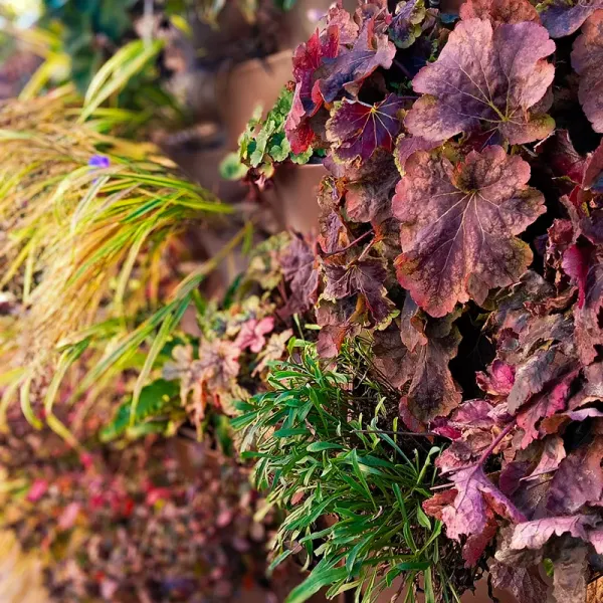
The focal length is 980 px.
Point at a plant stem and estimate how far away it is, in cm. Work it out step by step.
Pixel: (350, 244)
Opposite edges: (325, 256), (372, 231)
Size in pixels = √((372 − 325)² + (256 − 231)²) = 53 px
Real size ≈ 3.4 cm
Depth = focal length × real size / size in pixels = 980 × 3.4 / 53 = 62.9 cm
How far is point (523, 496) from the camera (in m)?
0.56
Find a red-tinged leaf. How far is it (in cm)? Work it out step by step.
Pixel: (462, 227)
Opposite edges: (422, 308), (500, 149)
Size in pixels = √((500 − 422)² + (308 − 149)²) = 177 px
Real size ≈ 10.3 cm
Depth = focal length × real size / size in pixels = 980 × 10.3 / 177 = 57.0 cm
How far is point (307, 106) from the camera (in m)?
0.62
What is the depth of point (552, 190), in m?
0.58
